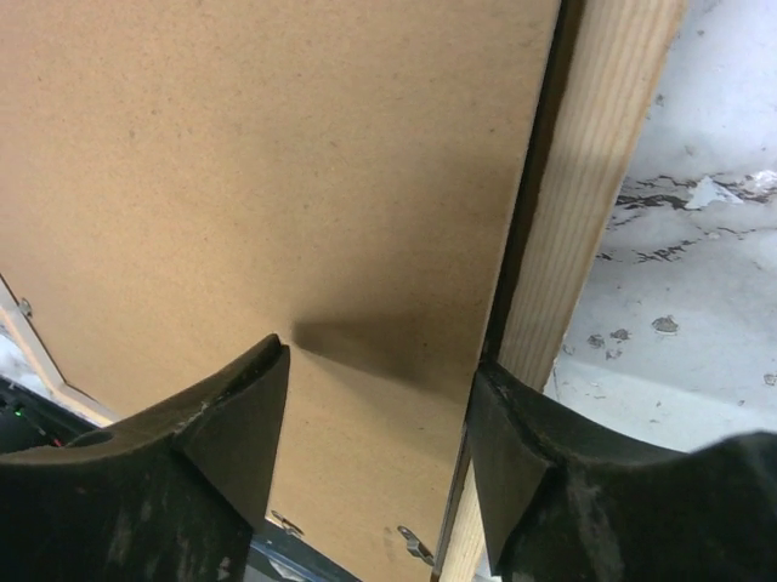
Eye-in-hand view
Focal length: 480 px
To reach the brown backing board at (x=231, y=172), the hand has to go left.
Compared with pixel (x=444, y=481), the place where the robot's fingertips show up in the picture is higher.
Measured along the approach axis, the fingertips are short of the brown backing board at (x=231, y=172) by 1.5 inches.
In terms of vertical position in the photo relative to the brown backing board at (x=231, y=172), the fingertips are further down.
